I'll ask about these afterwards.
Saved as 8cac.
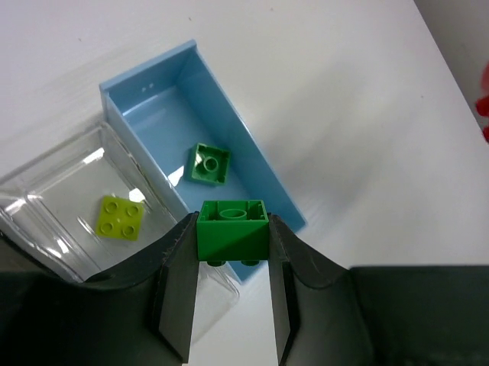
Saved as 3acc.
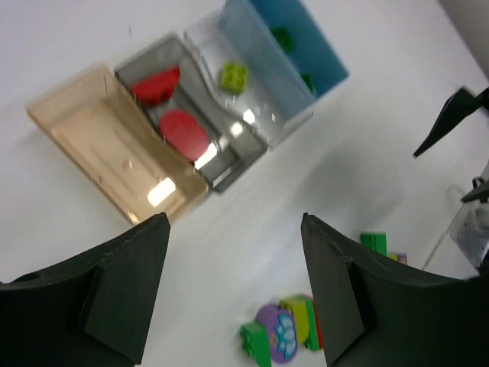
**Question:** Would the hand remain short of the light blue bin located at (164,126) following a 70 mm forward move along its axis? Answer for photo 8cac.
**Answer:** Yes

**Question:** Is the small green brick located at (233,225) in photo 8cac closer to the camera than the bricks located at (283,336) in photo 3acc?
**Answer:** Yes

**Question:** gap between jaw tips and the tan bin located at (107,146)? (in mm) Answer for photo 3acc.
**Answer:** 246 mm

